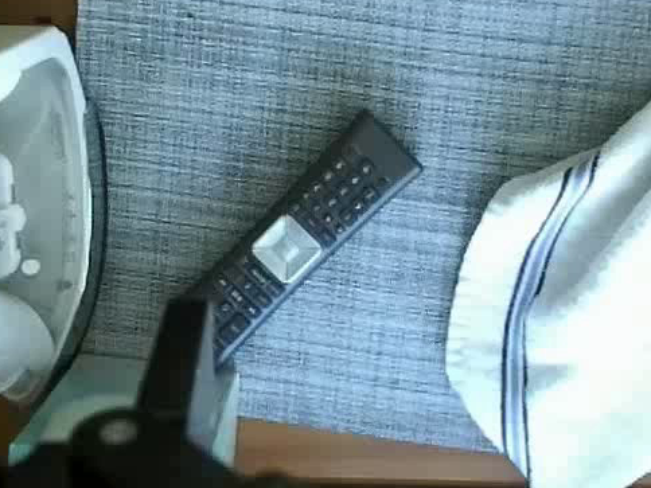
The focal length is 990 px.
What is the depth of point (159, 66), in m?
0.625
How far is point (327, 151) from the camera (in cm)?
60.8
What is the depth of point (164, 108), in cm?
63.0
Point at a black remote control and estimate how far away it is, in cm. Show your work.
Pixel: (369, 166)
Opposite edges: (269, 211), (321, 264)
Apparent span = sqrt((321 - 269)^2 + (264 - 211)^2) = 74 px
Actual span: about 4.6 cm
Distance from the camera = focal length * actual span / apparent span = 990 * 4.6 / 74 = 61.5 cm
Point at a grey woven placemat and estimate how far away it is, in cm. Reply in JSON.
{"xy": [279, 15], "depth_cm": 61.0}
